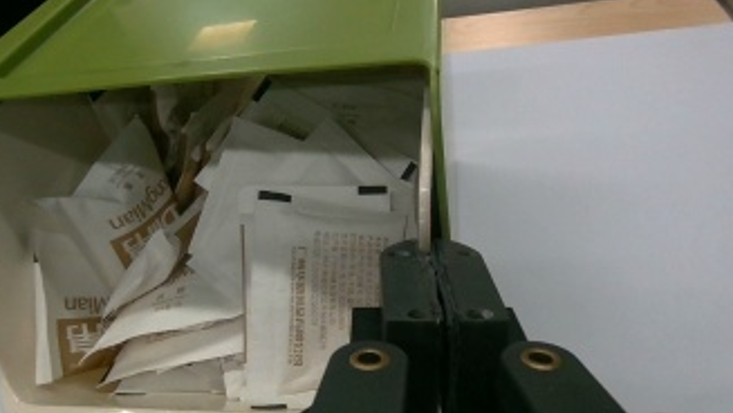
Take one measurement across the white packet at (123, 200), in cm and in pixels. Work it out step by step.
Actual size ≈ 3.6 cm
Endpoints: (77, 242), (159, 169)
Apparent size = √((159 - 77)² + (242 - 169)²) = 110 px
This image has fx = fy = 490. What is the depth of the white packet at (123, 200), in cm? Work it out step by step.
Depth = focal length × actual size / apparent size = 490 × 3.6 / 110 = 16.0 cm
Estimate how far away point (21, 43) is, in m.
0.149
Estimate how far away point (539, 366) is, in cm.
7.0
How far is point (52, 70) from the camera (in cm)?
13.6
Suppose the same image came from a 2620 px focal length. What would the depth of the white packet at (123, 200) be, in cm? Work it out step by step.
Depth = focal length × actual size / apparent size = 2620 × 3.6 / 110 = 85.7 cm
